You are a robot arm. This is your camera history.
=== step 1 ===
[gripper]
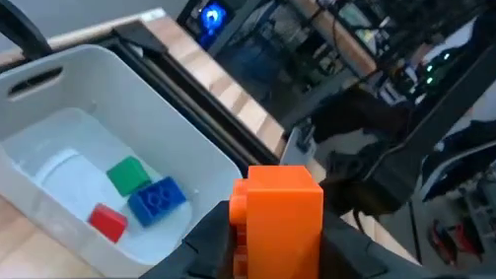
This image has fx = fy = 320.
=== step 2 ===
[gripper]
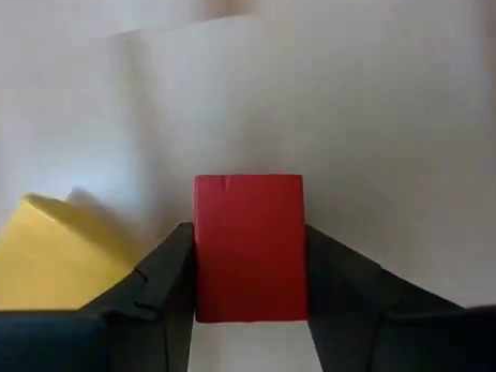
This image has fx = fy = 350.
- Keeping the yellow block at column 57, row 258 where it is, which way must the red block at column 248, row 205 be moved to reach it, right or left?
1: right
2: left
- 2
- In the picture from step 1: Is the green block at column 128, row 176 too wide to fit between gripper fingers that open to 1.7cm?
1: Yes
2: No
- 1
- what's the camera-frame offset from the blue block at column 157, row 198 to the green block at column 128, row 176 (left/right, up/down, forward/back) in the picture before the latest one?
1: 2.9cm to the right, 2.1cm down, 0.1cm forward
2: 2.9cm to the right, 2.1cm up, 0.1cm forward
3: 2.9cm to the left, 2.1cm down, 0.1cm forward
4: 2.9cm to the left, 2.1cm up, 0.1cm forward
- 4
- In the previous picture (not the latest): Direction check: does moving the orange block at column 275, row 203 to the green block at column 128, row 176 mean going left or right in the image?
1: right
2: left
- 2
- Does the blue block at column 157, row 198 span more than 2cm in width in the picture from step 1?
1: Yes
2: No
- 1
